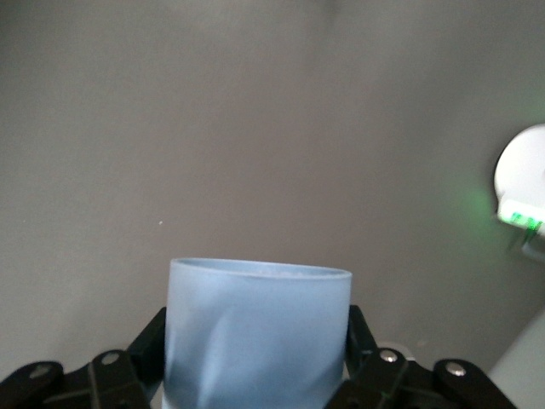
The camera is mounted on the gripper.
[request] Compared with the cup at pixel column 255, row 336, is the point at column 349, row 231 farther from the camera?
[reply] yep
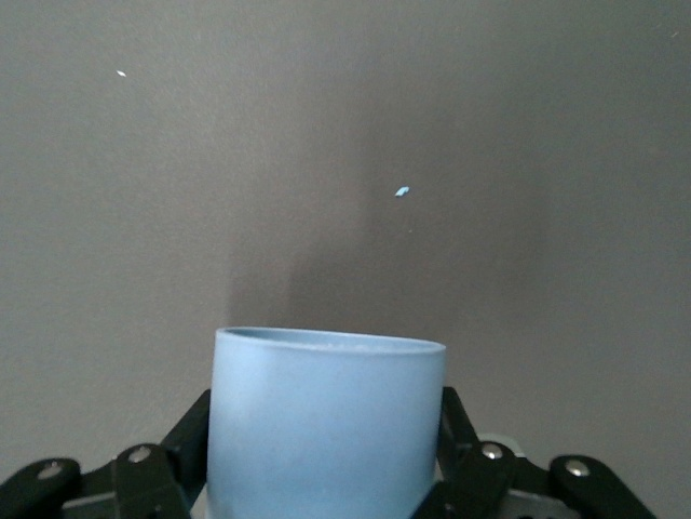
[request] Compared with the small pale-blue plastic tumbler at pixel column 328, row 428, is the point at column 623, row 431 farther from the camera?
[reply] yep
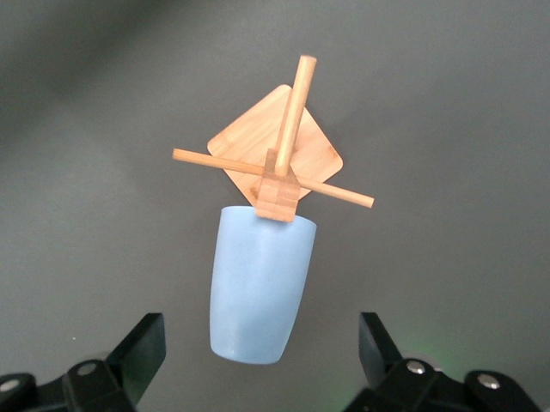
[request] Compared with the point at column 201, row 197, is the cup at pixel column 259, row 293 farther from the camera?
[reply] nope
